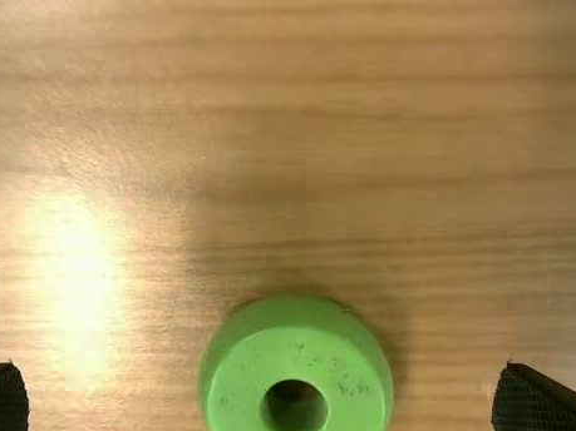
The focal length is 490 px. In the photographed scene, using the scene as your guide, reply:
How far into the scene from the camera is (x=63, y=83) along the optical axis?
0.131m

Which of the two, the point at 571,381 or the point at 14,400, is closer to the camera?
the point at 14,400

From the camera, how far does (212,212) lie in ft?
0.450

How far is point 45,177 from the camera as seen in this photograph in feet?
0.446

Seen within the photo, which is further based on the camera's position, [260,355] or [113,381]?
[113,381]

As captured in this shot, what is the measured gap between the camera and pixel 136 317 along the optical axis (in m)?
0.144

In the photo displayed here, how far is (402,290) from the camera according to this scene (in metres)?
0.141

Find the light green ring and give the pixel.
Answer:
(357,412)

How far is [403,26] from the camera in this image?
0.417 feet

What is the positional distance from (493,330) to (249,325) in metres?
0.071

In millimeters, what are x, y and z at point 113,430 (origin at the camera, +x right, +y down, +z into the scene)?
(-56, 69, 152)

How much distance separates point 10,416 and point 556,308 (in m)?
0.139

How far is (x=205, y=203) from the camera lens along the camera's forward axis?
137 mm

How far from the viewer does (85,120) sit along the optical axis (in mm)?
133

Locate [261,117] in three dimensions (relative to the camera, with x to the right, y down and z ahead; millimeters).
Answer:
(-7, -27, 132)

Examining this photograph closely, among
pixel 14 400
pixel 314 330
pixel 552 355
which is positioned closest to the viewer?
pixel 14 400

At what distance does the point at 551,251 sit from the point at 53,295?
14.4 cm

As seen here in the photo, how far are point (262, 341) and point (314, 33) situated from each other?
0.081 metres
